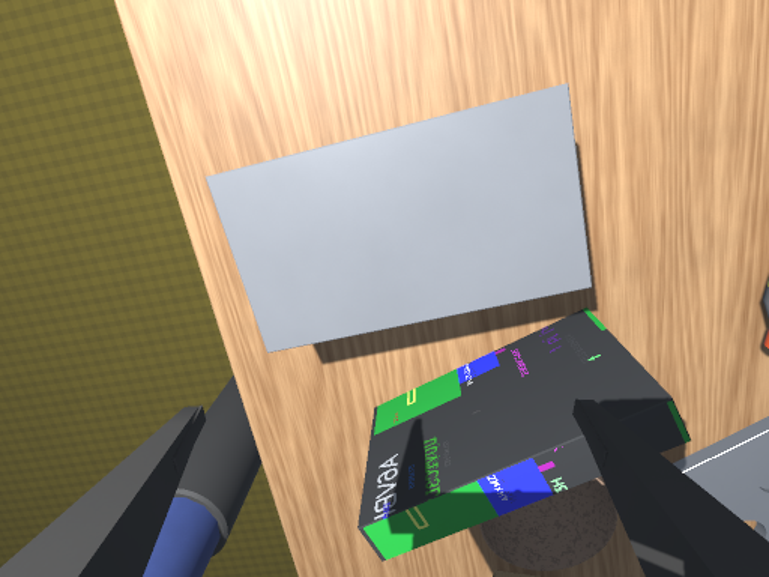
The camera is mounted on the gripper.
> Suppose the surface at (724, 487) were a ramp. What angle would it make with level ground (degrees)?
0
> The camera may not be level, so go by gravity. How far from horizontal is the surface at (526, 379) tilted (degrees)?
90
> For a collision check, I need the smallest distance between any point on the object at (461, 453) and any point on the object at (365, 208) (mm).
52
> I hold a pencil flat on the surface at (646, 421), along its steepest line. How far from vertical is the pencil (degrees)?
90
